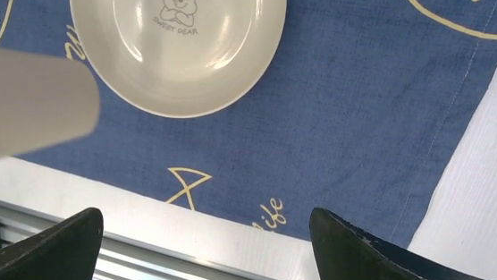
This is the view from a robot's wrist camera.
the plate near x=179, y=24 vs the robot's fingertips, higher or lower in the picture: Higher.
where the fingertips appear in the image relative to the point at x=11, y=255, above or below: Above.
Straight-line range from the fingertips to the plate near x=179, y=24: 0.235 m.
